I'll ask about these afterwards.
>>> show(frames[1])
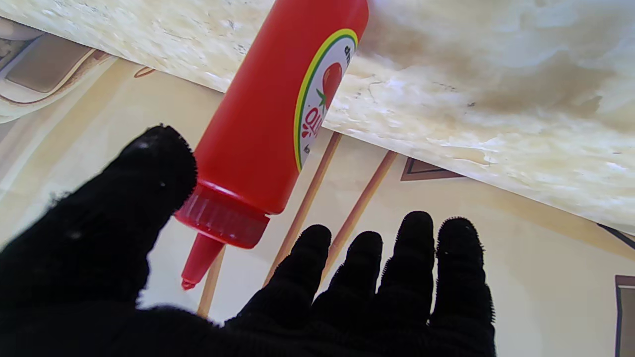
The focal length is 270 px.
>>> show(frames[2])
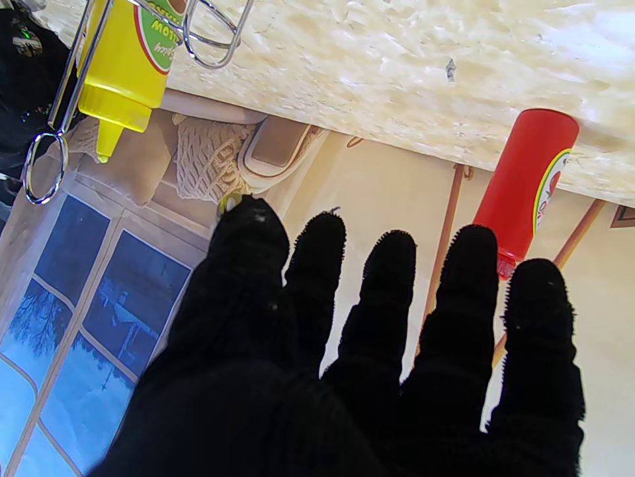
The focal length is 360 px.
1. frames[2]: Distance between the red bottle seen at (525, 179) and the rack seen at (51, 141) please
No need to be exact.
0.32 m.
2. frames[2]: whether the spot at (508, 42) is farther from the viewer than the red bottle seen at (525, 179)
No.
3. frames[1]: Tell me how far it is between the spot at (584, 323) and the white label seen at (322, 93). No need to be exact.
0.33 m.
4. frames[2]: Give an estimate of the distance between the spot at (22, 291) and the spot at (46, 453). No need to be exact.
0.34 m.
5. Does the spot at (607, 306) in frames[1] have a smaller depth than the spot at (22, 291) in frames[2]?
Yes.
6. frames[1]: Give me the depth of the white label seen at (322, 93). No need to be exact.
0.12 m.
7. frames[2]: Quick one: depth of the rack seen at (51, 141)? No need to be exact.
0.21 m.
